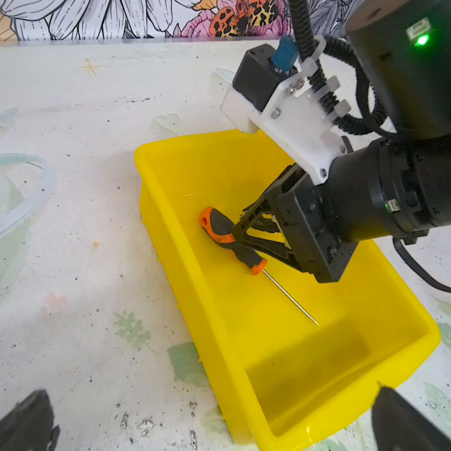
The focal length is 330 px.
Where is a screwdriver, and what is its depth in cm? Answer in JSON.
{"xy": [218, 225], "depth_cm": 33.3}
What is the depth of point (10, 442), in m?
0.075
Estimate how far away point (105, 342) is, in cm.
26.3
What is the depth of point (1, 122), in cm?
35.6
